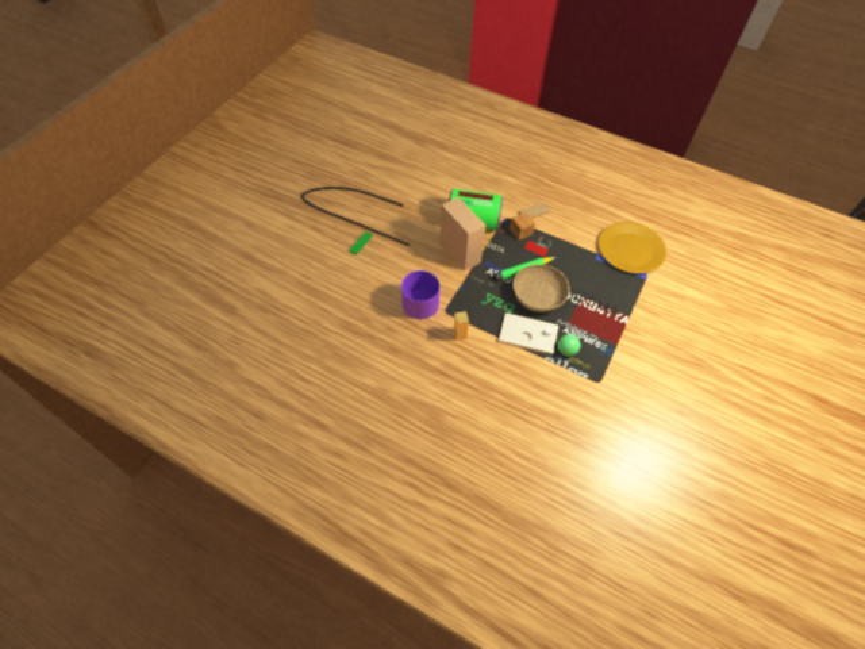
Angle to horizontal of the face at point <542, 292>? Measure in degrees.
0
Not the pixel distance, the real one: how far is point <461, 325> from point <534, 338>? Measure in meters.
0.14
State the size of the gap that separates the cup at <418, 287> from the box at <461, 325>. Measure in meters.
0.05
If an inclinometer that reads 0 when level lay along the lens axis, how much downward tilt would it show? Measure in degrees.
57
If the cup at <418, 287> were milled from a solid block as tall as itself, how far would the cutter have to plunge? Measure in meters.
0.06
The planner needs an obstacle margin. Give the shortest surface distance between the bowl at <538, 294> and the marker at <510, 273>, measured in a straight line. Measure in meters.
0.01
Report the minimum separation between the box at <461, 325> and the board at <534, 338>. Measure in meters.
0.06
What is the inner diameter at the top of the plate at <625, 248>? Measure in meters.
0.13
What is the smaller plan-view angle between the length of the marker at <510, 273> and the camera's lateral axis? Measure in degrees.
23
